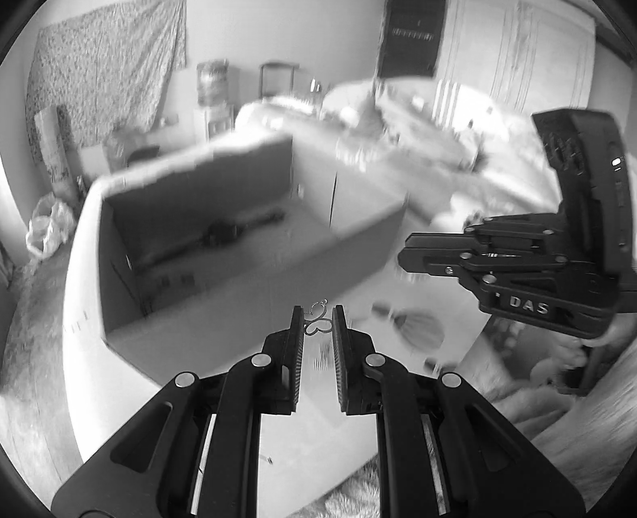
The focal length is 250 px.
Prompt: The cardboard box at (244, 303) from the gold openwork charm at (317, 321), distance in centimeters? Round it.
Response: ~11 centimetres.

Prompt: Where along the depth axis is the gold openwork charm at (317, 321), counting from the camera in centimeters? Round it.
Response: ~26 centimetres.

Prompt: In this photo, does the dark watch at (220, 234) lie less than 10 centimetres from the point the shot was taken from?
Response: No.

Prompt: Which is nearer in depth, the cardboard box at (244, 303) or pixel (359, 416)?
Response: The cardboard box at (244, 303).

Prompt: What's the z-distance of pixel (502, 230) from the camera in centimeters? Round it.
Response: ~14 centimetres.

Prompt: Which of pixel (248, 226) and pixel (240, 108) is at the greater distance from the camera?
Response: Pixel (240, 108).

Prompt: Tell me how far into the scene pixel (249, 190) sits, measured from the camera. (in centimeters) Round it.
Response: ~36 centimetres.

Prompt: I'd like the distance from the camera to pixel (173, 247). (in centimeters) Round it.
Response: ~31 centimetres.

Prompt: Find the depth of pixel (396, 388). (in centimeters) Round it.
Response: ~6 centimetres.

